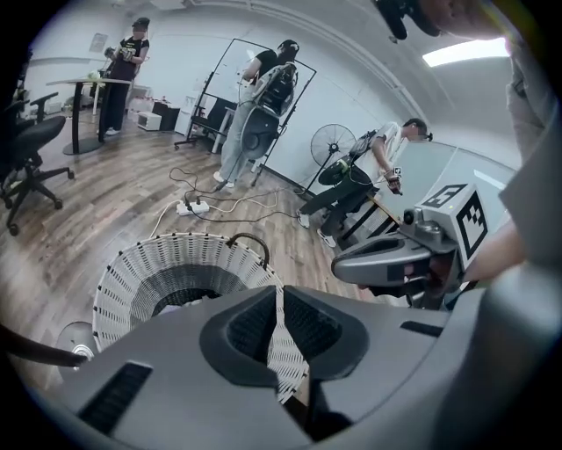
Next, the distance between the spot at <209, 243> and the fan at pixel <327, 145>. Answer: Around 248 cm
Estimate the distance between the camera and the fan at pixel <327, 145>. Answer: Around 209 cm
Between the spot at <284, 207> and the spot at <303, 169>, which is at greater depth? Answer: The spot at <303, 169>
